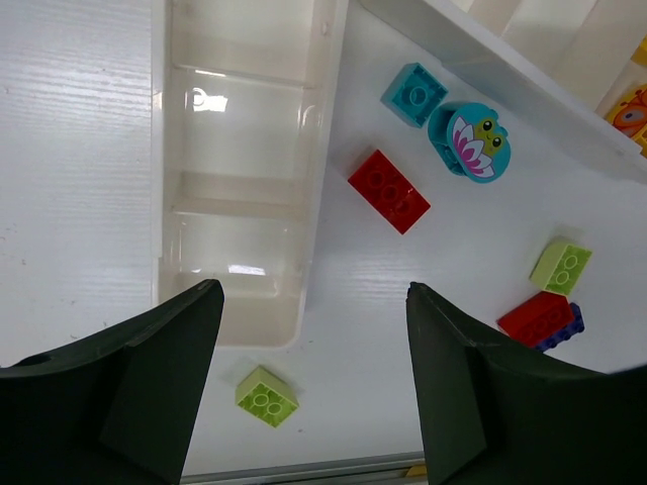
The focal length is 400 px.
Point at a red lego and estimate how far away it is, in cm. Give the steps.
Pixel: (378, 181)
Edge pixels: (374, 207), (403, 178)
Apparent size = √((403 - 374)² + (207 - 178)²) = 41 px
Actual size ≈ 3.0 cm
Distance from the camera = focal length · actual size / apparent size = 400 · 3.0 / 41 = 29.3 cm
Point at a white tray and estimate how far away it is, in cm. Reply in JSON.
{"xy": [253, 66], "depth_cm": 26.2}
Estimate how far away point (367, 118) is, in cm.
29.3
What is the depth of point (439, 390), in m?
0.10
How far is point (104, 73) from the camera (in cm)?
25.1
